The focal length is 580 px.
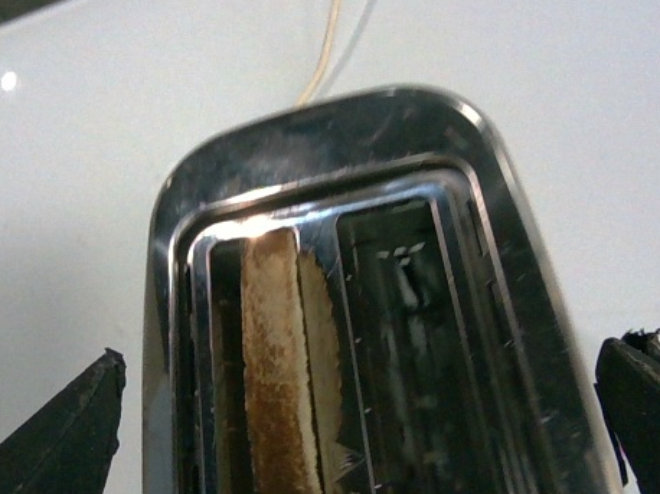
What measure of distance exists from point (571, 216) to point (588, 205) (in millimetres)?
13

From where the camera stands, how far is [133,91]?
525 mm

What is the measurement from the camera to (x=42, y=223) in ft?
1.627

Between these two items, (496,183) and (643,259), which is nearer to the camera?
(496,183)

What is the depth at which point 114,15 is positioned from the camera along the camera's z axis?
0.569 meters

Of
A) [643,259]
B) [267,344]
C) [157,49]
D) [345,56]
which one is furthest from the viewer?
[157,49]

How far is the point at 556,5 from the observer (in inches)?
17.45

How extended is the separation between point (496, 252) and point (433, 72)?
289 mm

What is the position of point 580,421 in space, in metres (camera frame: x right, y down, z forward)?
(0.073, 0.051, 0.174)

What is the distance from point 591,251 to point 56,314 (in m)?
0.404

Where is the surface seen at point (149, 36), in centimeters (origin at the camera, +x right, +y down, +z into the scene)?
(-17.7, -20.7, 54.5)

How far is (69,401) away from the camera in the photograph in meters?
0.083

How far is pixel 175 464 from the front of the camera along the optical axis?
0.197 m

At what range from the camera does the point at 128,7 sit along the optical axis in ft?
1.858

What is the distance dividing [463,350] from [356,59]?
339 millimetres

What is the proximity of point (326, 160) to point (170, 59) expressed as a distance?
1.201 ft

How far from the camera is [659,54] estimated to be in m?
0.410

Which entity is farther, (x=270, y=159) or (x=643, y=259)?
(x=643, y=259)

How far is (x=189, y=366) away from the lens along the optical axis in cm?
21.0

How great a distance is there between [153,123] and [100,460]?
458 millimetres

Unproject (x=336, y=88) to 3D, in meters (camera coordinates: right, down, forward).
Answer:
(0.005, -0.130, 0.469)

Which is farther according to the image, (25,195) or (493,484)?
(25,195)

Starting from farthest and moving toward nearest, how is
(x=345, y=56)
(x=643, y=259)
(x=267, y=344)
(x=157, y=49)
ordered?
(x=157, y=49) → (x=345, y=56) → (x=643, y=259) → (x=267, y=344)
